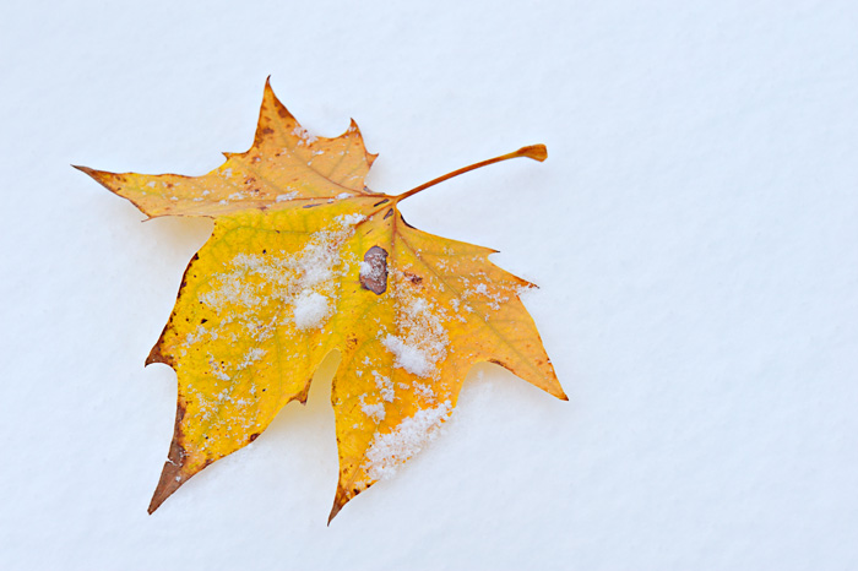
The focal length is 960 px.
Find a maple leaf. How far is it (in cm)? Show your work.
Pixel: (322, 303)
Edges: (76, 167), (565, 398)
Size in pixels = √((565 - 76)² + (398 - 167)²) = 541 px
True size ≈ 16.0 cm
Depth = focal length × true size / size in pixels = 960 × 16.0 / 541 = 28.4 cm
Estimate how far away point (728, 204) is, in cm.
32.1
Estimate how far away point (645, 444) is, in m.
0.302
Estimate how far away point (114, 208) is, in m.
0.320
